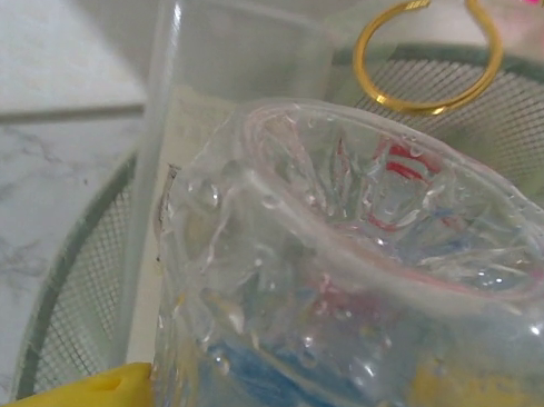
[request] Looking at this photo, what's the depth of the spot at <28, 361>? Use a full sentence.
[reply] The range from the camera to the spot at <28, 361> is 16.2 cm.
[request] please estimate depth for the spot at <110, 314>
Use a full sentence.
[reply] The range from the camera to the spot at <110, 314> is 19.7 cm.
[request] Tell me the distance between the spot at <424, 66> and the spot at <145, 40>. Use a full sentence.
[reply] The distance of the spot at <424, 66> from the spot at <145, 40> is about 37.5 cm.
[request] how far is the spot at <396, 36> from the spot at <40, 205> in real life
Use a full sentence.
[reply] Between the spot at <40, 205> and the spot at <396, 36>, the distance is 51.5 cm.
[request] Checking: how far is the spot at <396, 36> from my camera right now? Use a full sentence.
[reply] The depth of the spot at <396, 36> is 18.2 cm.
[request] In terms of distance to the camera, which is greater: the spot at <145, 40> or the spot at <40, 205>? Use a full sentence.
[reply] Between the spot at <40, 205> and the spot at <145, 40>, the one that lies farther from the camera is the spot at <40, 205>.
